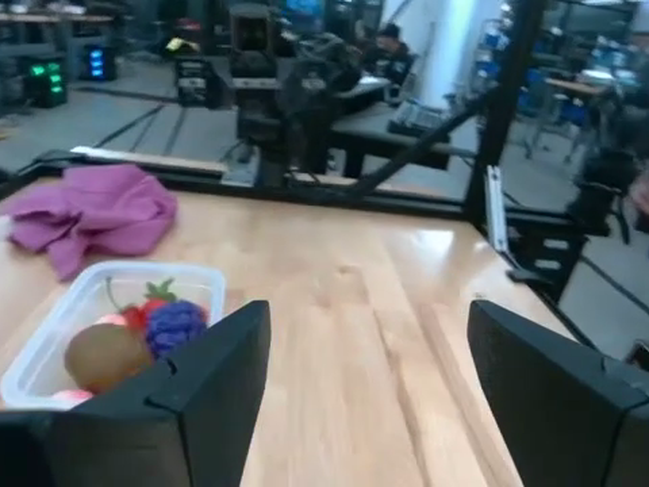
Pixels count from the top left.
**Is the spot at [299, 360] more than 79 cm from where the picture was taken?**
no

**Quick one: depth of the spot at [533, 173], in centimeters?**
Roughly 398.9 cm.

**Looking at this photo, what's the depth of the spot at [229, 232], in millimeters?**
604 mm from the camera.

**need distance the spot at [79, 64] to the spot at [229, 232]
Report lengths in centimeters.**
Just about 486.4 cm.

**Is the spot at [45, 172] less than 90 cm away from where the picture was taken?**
yes

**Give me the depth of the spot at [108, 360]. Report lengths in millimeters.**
Around 304 mm.

